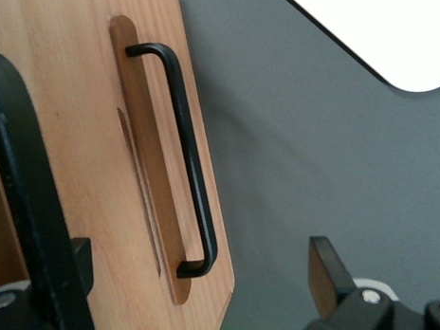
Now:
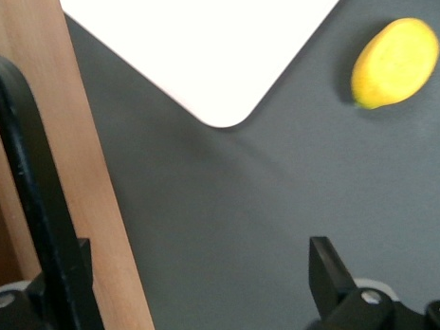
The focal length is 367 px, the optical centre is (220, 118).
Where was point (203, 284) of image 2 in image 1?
[356, 262]
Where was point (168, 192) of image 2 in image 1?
[329, 159]
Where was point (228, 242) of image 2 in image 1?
[393, 220]
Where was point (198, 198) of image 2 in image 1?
[365, 169]
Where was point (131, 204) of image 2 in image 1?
[284, 169]
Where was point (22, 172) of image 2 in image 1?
on the gripper
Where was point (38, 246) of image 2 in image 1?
on the gripper
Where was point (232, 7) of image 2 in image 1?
out of view
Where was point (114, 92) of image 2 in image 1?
[279, 44]
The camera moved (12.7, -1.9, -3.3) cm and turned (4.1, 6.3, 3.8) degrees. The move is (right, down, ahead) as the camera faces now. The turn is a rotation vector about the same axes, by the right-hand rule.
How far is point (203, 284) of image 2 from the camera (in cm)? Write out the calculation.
Match in image 1: (356, 262)
Lens distortion: small
Without the rotation = (356, 262) rotated by (-4.1, -6.3, -3.8) degrees = (325, 279)
Shift in x = 325 - 203 = 122 px
Pixels from centre = 325 - 220 = 105 px
Depth = (focal length · move right - pixels from centre · move ahead) / shift = (367 · 12.7 - 105 · (-3.3)) / 122 = (4660.9 - (-346.5)) / 122 = 5007.4 / 122 = 41.0 cm
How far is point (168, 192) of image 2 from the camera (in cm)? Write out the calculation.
Match in image 1: (329, 159)
Lens distortion: small
Without the rotation = (329, 159) rotated by (-4.1, -6.3, -3.8) degrees = (290, 178)
Shift in x = 290 - 168 = 122 px
Pixels from centre = 290 - 220 = 70 px
Depth = (focal length · move right - pixels from centre · move ahead) / shift = (367 · 12.7 - 70 · (-3.3)) / 122 = (4660.9 - (-231)) / 122 = 4891.9 / 122 = 40.1 cm
